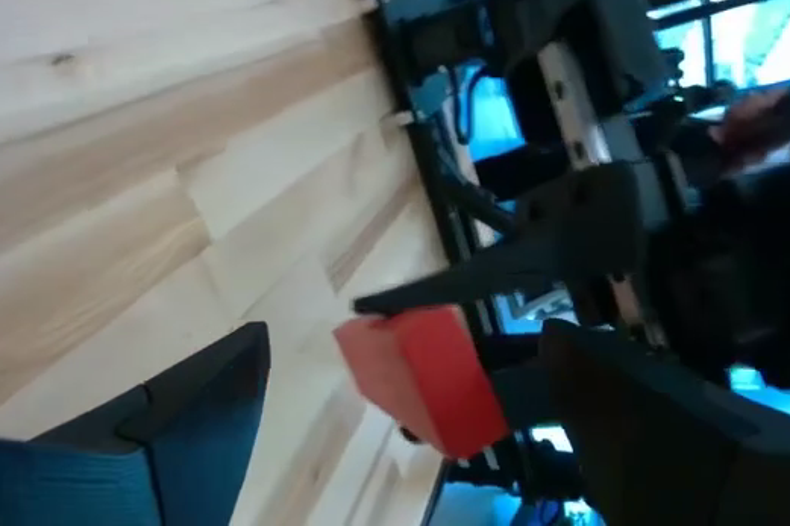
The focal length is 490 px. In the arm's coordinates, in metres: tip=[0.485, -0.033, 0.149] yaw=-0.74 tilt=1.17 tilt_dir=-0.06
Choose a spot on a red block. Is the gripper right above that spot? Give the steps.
Red block: at (410, 352)
Spot straight below the gripper: (32, 362)
Error right in the image ≈ 0.006 m
Error up in the image ≈ -0.001 m
Image right, in the arm's axes = (cos(yaw), sin(yaw)) = (cos(-0.74), sin(-0.74)) = (0.738, -0.674)
Image up, in the arm's axes = (-sin(yaw), cos(yaw)) = (0.674, 0.738)
Move = error right × image right + error up × image up = 0.006 × (0.738, -0.674) + (-0.001) × (0.674, 0.738) = (0.004, -0.005) m
New position = tip + move = (0.485, -0.033) + (0.004, -0.005) = (0.489, -0.038) m
Distance to move = √(0.004² + (-0.005)²) = 0.006 m
Lined up (within 0.02 m)? 0.006 < 0.02, so yes
